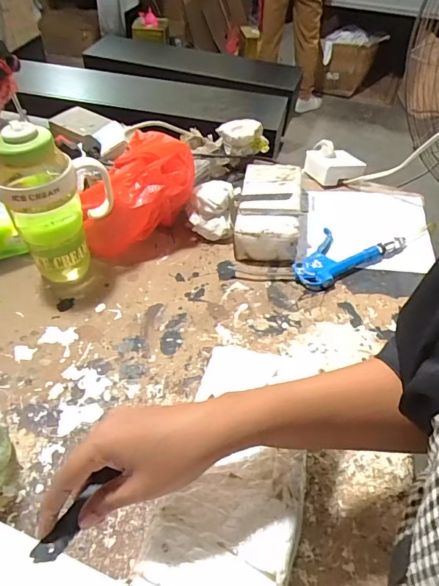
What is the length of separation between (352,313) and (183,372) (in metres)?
0.243

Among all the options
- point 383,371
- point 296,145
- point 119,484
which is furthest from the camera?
point 296,145

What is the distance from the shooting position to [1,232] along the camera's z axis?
644 millimetres

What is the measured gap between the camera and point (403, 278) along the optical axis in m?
0.632

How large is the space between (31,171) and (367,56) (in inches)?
84.44

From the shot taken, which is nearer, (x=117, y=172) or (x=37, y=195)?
(x=37, y=195)

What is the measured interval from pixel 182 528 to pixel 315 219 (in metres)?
0.558

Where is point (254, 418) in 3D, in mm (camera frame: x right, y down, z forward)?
(25, 89, 307)

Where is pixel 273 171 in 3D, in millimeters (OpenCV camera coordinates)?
(93, -208, 745)

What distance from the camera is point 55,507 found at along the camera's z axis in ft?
0.999

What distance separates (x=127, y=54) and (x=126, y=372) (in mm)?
2051

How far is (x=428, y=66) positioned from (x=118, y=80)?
5.070ft

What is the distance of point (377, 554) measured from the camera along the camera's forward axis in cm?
40.2

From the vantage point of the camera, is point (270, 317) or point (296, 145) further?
point (296, 145)

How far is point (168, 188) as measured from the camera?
2.163 feet

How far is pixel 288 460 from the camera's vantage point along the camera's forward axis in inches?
14.59

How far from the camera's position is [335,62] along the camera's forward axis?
2.167 meters

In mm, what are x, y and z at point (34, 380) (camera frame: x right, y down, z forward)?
(-234, 110, 549)

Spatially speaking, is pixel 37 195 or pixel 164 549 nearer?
pixel 164 549

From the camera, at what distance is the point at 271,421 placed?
0.309 m

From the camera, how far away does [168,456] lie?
294 millimetres

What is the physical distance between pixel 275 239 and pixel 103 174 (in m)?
0.261

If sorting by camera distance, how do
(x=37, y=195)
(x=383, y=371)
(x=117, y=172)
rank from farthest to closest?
(x=117, y=172) > (x=37, y=195) > (x=383, y=371)
